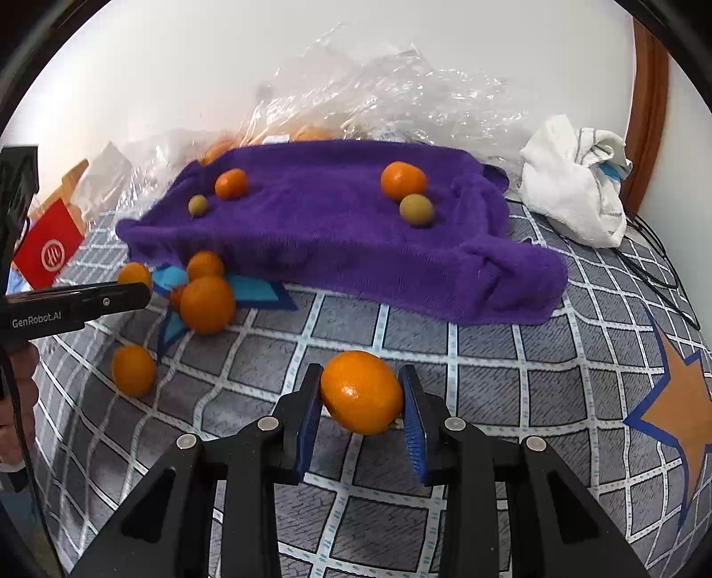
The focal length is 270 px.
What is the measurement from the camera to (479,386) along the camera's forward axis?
0.426ft

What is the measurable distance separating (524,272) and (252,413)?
16.6 cm

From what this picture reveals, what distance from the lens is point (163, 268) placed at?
0.212 m

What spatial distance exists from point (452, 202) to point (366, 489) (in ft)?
0.799

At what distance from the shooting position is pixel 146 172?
317 mm

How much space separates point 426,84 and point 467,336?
14.34 inches

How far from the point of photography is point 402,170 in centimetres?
21.8

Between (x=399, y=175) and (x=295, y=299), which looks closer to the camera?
(x=295, y=299)

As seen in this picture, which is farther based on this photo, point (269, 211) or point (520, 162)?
point (520, 162)

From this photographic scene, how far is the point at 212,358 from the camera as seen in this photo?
152mm

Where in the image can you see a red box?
(46, 248)

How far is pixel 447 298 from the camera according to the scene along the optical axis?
0.153 m

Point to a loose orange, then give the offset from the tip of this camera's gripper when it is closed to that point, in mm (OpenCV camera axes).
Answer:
[133,370], offset (-142, 5, -6)

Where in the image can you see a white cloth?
[574,177]

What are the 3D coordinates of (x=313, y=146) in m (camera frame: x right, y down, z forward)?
(-0.059, -0.197, 0.302)

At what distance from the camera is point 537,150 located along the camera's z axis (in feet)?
0.750

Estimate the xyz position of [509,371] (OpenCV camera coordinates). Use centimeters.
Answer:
(8.2, 3.8, 13.3)

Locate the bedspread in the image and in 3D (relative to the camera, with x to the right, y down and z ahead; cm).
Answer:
(489, 378), at (6.9, 4.1, 13.2)

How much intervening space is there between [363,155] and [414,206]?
140mm

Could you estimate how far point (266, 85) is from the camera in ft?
1.079

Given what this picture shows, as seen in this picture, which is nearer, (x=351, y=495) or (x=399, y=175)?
(x=351, y=495)
